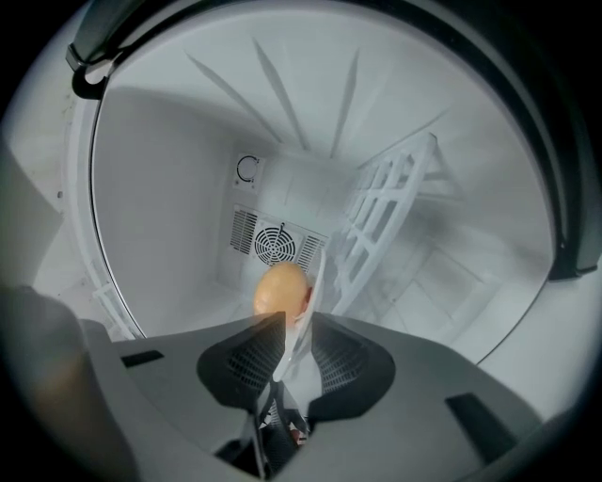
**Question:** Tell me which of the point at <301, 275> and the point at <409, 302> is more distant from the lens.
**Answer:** The point at <409, 302>.

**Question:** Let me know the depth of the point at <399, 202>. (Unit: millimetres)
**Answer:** Around 65 millimeters.

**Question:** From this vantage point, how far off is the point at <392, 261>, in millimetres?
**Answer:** Around 239 millimeters.

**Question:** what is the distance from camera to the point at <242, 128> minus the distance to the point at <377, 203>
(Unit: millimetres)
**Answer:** Around 60 millimeters.

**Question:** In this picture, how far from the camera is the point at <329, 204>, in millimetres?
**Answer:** Around 227 millimeters.

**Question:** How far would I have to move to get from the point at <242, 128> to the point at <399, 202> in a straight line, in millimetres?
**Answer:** Around 203 millimeters.

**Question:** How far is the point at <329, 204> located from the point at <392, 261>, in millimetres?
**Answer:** Around 160 millimeters.

